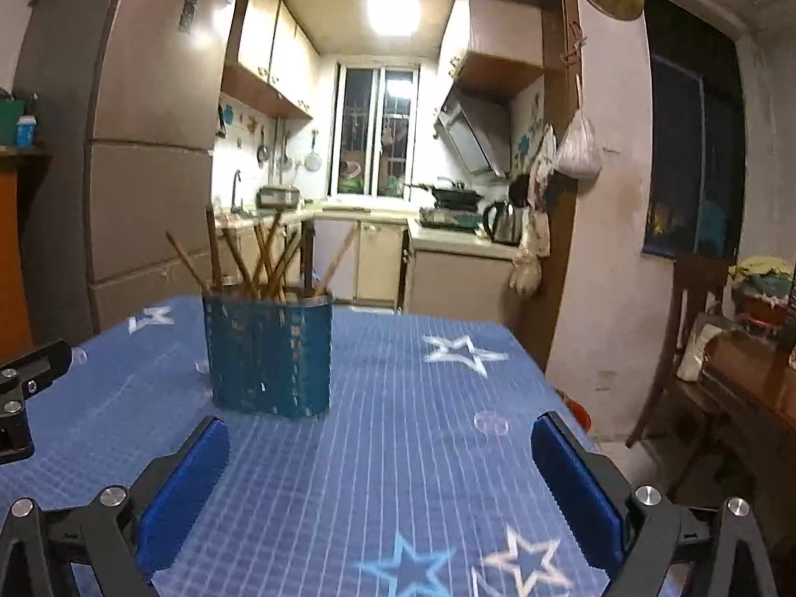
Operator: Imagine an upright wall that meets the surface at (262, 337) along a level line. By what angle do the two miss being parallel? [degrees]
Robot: 0 degrees
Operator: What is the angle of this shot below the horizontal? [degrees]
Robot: 15 degrees
